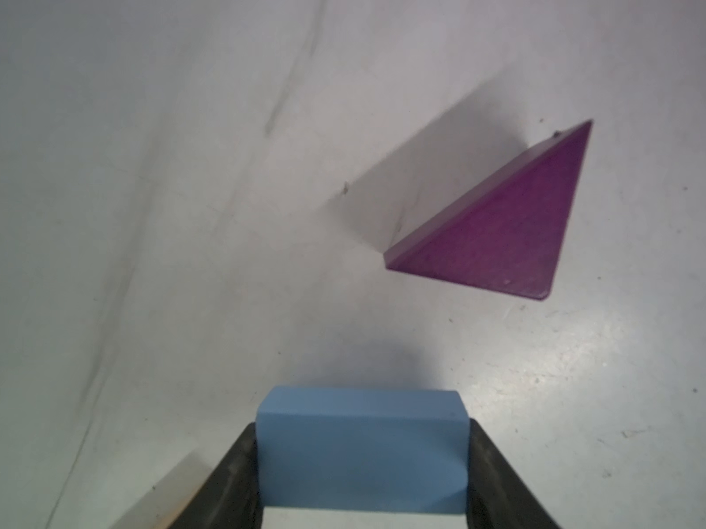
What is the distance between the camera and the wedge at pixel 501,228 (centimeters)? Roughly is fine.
Roughly 7 cm.

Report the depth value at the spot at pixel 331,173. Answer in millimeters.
Close to 95 mm.

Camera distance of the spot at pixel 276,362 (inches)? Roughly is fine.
Looks like 4 in.

